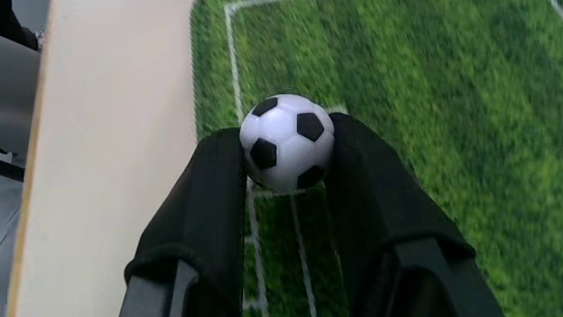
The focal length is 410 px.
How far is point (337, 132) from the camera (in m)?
0.087
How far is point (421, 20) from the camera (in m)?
0.126
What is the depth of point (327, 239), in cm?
9.5
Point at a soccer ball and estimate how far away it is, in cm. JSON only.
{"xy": [287, 132], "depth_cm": 8.2}
